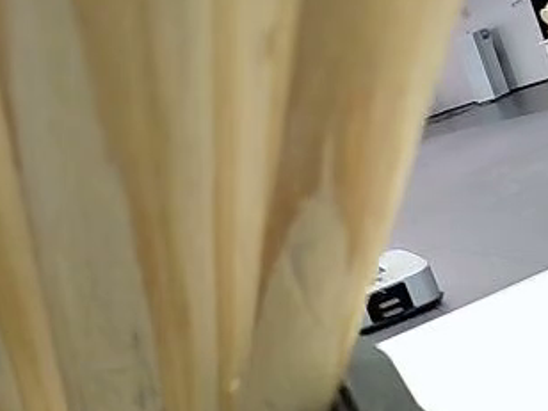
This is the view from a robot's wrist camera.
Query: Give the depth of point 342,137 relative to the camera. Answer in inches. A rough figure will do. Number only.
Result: 3
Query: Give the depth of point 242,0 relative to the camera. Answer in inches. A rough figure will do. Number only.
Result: 3
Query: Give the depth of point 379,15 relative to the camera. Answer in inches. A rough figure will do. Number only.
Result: 3
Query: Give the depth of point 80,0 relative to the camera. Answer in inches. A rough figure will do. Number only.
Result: 3
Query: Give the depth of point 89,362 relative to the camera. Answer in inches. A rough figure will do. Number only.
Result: 2
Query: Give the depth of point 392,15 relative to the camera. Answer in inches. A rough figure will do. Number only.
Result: 3
